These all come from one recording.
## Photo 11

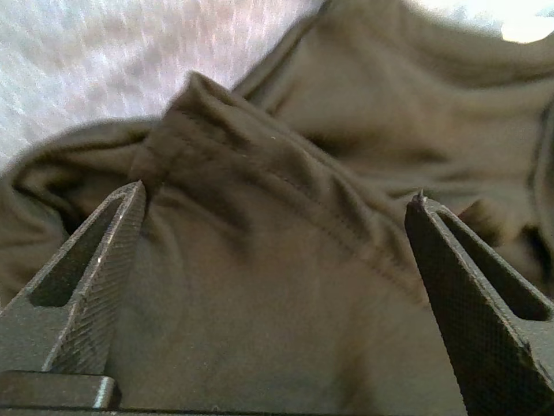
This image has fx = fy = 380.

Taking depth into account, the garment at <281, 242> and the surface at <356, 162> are 0.050m apart.
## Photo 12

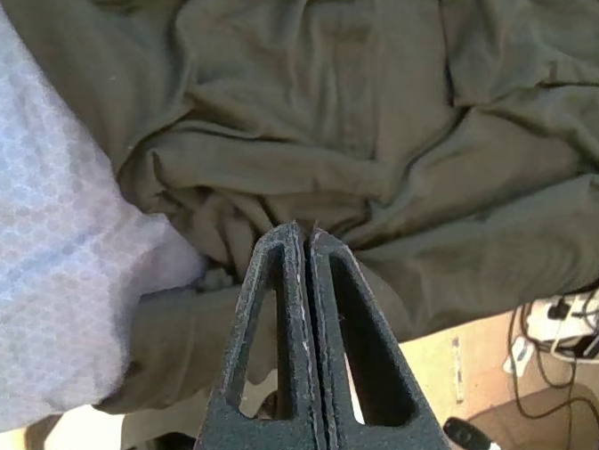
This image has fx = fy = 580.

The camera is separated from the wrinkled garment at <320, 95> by 0.318m.
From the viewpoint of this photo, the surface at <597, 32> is 0.394m away.
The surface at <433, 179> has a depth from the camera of 0.361m.
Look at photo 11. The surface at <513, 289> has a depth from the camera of 0.087m.
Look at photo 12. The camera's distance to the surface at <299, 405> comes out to 0.085m.
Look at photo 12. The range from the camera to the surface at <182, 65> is 0.269m.
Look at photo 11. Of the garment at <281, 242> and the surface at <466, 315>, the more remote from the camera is the garment at <281, 242>.
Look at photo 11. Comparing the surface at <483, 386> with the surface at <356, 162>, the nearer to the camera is the surface at <483, 386>.
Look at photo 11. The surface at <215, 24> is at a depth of 0.139m.
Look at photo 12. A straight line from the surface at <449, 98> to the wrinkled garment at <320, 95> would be 0.089m long.
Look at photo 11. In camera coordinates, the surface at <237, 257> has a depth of 0.144m.
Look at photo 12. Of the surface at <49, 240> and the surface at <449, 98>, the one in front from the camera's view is the surface at <49, 240>.
